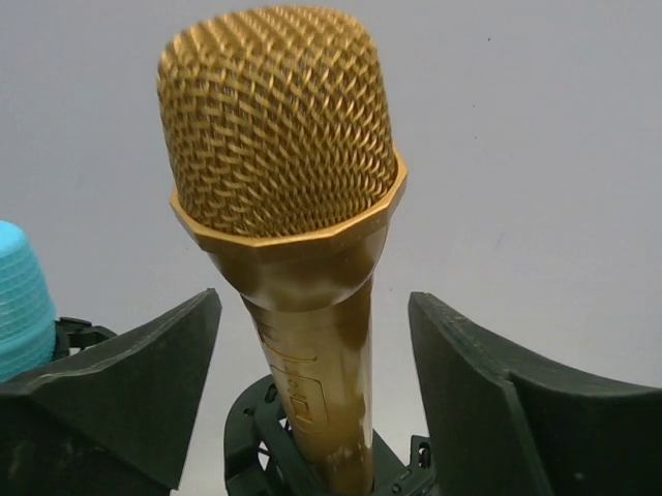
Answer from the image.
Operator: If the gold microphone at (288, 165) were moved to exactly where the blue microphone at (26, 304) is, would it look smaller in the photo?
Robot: yes
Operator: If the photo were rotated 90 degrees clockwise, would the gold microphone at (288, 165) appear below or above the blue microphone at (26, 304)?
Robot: below
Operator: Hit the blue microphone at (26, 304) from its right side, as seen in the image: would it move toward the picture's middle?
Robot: no
